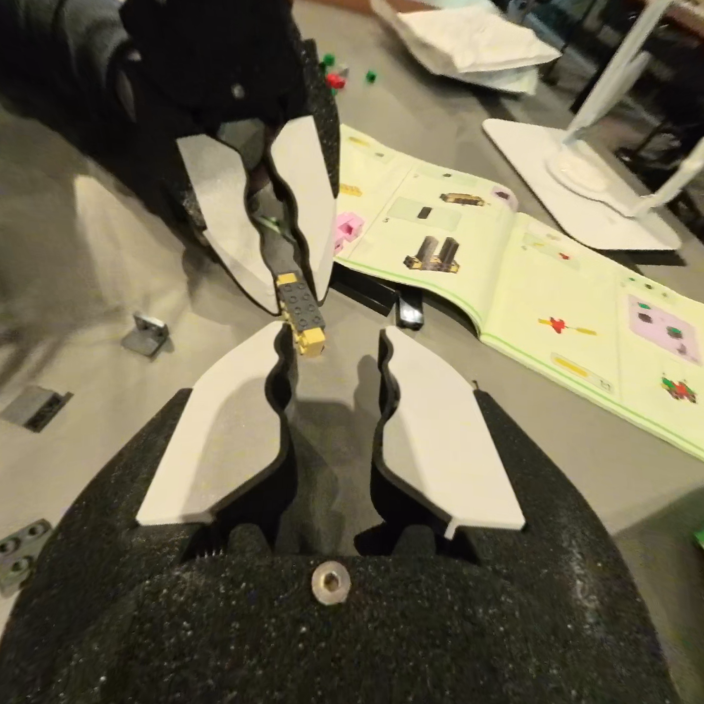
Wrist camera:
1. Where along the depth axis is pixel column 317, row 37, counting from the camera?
42.6 centimeters or so.
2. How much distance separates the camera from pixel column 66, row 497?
Around 12.3 centimeters.
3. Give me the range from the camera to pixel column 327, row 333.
Estimated at 19.8 centimeters.
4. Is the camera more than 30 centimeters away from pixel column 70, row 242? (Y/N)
N.
